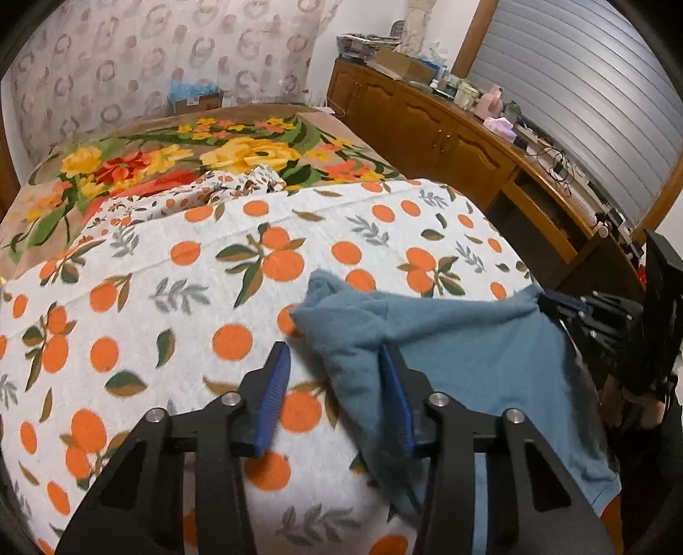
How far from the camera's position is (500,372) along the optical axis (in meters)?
0.12

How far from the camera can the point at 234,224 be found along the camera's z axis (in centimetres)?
14.5

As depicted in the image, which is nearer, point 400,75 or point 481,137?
point 481,137

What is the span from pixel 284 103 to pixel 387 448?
1731mm

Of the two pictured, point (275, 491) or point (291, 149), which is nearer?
point (275, 491)

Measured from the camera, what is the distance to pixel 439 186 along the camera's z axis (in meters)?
0.23

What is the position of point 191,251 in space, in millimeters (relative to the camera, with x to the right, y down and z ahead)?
(-78, -20, 128)

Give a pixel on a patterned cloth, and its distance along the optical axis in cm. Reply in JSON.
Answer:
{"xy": [192, 192], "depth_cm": 40.5}

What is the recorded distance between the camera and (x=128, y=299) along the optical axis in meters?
0.10

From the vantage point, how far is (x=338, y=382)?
0.10 m

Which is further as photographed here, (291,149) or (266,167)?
(291,149)

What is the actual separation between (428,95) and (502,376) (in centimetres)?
128.4

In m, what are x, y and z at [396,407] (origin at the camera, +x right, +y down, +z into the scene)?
(0.021, 0.041, 0.083)

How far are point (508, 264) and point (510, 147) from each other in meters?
0.95

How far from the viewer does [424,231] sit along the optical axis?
0.19 metres

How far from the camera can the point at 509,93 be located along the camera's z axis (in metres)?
0.84

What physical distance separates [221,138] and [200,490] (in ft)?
2.78

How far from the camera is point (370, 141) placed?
129.8 centimetres
